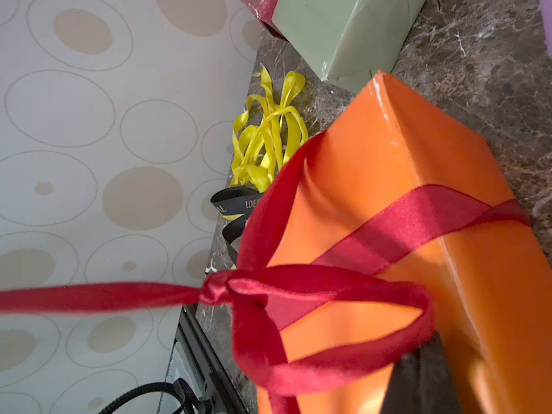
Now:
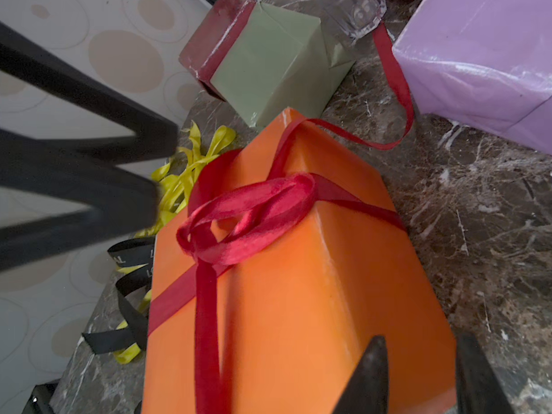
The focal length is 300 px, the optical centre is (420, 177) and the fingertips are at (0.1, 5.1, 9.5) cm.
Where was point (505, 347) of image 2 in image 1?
out of view
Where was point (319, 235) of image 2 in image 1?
[458, 293]
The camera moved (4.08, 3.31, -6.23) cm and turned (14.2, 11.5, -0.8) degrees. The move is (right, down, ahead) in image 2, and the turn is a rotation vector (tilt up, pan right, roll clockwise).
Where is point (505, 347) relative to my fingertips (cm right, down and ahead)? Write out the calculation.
In image 1: out of view, so can't triangulate
Depth ≈ 18.6 cm
Right of the camera ≈ 5.3 cm
Down from the camera ≈ 9.9 cm
From the fingertips = (right, down, depth) - fingertips = (5.3, 9.9, 18.6) - (0.1, 5.1, 9.5) = (5.2, 4.8, 9.1) cm
Would the fingertips close on that exact spot? no
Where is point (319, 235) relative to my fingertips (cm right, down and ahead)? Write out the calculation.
In image 1: (458, 293)
Lens distortion: small
Corrected for the turn = (458, 293) rotated by (-14.2, -11.5, 0.8) degrees = (396, 389)
Parallax in y = 389 - 235 = 154 px
Pixels from centre = 389 - 177 = 212 px
Depth = (focal length * move down - pixels from centre * move ahead) / parallax = (300 * 3.31 - 212 * (-6.23)) / 154 = (993 - (-1320.76)) / 154 = 2313.76 / 154 = 15.0 cm
Right of the camera ≈ -5.0 cm
Down from the camera ≈ 2.7 cm
From the fingertips = (right, down, depth) - fingertips = (-5.0, 2.7, 15.0) - (0.1, 5.1, 9.5) = (-5.1, -2.4, 5.5) cm
Would the fingertips close on that exact spot? no
